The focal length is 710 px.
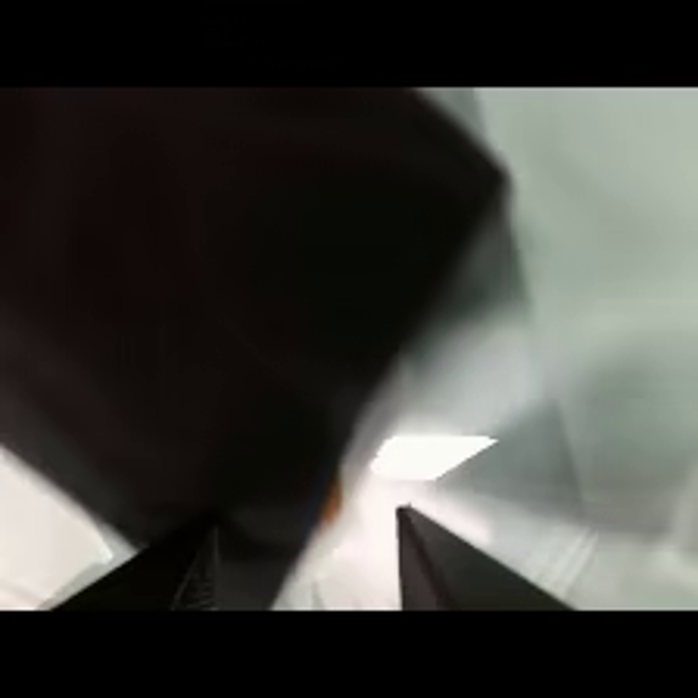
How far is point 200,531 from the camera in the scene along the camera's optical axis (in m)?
0.17

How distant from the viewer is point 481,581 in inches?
5.67

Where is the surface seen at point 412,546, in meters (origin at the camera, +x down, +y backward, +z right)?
(0.039, -0.176, 0.027)

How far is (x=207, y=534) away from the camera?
0.17m

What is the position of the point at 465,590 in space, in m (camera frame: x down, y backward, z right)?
(0.041, -0.144, 0.033)

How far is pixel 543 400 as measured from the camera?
136 millimetres

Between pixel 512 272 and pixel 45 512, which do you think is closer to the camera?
pixel 512 272

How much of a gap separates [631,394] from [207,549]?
0.10 m

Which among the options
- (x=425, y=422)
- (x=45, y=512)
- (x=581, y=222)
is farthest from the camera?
(x=45, y=512)

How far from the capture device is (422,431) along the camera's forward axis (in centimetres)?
16.1

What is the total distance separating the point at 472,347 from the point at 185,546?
0.256 feet

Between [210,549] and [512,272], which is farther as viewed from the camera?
[210,549]

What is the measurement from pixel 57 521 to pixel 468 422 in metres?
0.31

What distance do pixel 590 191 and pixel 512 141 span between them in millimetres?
15

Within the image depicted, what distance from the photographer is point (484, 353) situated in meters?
0.14

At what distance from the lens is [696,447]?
120 millimetres

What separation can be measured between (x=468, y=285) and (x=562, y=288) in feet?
0.06

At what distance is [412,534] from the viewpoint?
0.18 metres

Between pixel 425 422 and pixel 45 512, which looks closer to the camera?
pixel 425 422

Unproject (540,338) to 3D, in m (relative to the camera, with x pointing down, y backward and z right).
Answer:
(-0.009, -0.129, 0.043)

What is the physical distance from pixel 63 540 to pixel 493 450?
32.2 centimetres

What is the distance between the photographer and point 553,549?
0.513ft

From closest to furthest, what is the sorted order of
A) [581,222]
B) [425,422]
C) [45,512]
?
[581,222] → [425,422] → [45,512]
